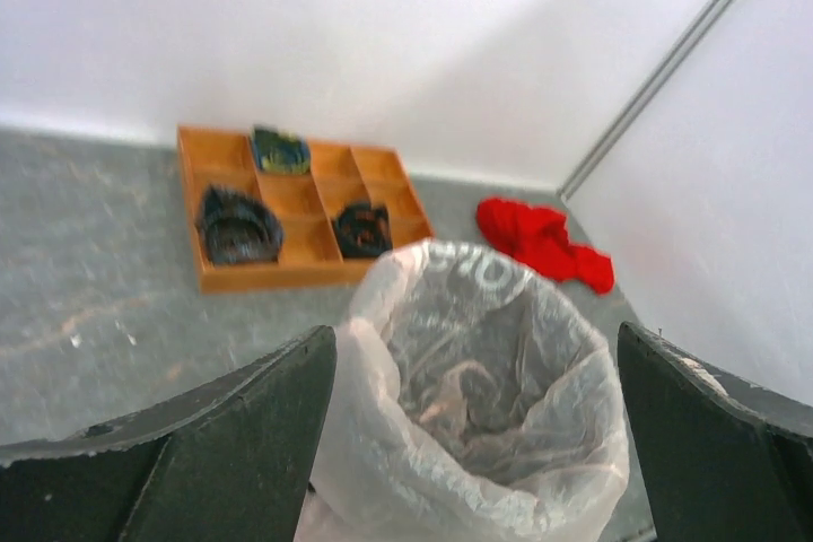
For the fingertips to be even with the trash bag seen at 474,448, the arm must advance 0.083 metres.
